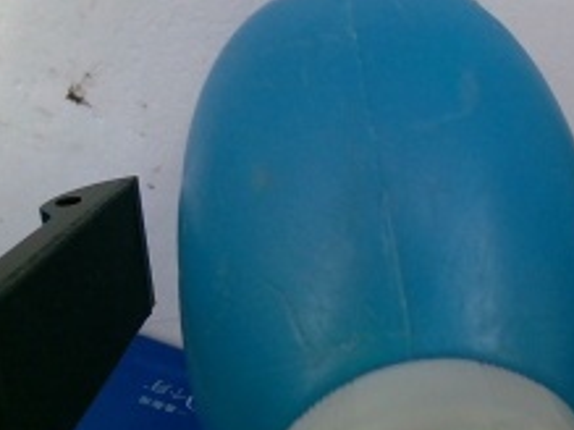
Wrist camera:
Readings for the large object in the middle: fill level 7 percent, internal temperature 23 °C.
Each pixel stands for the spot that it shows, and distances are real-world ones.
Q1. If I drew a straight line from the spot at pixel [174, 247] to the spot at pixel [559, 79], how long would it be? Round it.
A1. 17 centimetres

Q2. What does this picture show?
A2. A large smooth blue object with a white part at the bottom fills much of the view, with a dark gripper-like piece and a darker blue item with white print at the lower left, against a pale, marked surface.

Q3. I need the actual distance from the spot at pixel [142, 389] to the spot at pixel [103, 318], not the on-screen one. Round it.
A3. 14 centimetres

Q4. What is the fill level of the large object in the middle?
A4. Its fill level is 7 percent.

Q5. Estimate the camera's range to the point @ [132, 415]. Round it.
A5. 21 centimetres

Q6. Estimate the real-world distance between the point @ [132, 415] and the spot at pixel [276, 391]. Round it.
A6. 18 centimetres

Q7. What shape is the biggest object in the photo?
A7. It is rounded, like an egg or oval.

